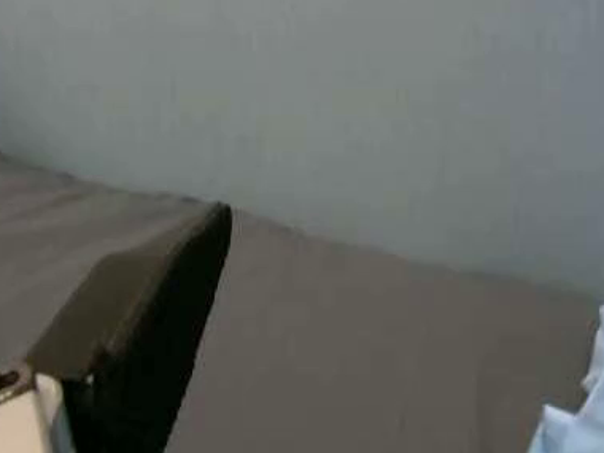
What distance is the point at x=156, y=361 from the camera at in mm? About 98 mm.
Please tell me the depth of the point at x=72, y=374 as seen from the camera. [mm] I'd estimate 83 mm.
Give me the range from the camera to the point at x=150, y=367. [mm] Maybe 95 mm.
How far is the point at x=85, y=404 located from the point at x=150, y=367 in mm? My estimate is 15 mm.
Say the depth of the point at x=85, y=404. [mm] The camera is 82 mm from the point at x=85, y=404.
